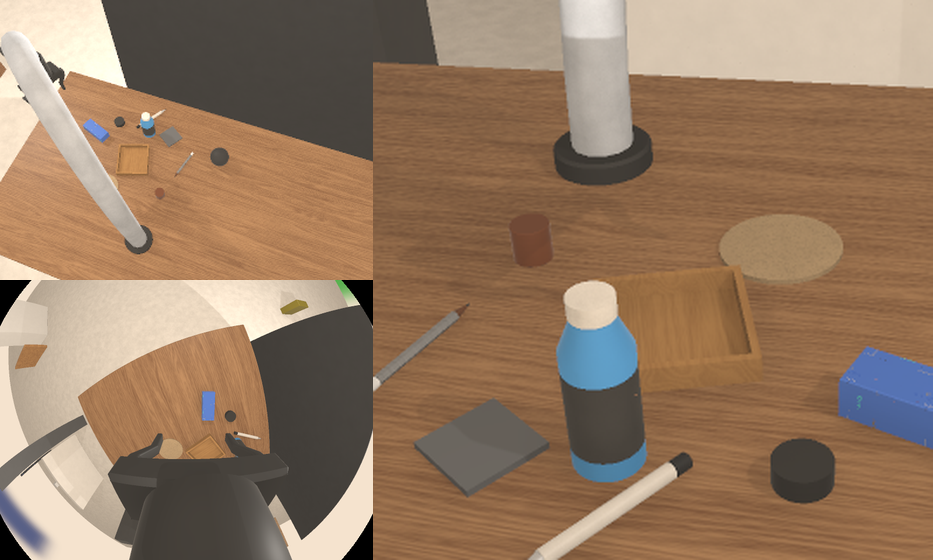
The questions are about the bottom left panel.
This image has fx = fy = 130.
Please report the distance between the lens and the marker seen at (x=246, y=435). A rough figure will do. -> around 18 in
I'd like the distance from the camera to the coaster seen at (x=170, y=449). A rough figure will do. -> around 19 in
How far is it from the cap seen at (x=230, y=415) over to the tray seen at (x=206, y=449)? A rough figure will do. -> around 6 in
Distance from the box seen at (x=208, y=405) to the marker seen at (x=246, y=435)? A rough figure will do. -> around 8 in
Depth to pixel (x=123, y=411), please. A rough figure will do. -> around 18 in
